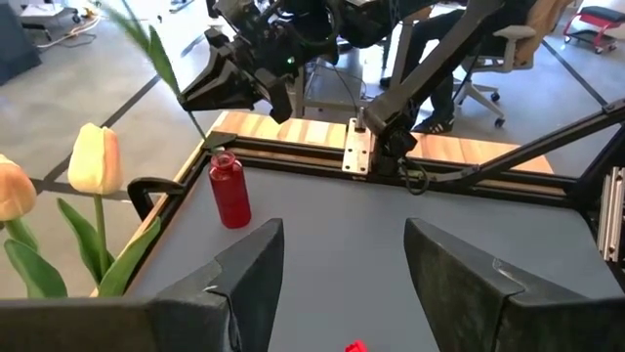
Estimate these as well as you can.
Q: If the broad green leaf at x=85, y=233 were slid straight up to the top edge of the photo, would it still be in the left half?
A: Yes
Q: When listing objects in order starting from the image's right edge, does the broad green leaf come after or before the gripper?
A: After
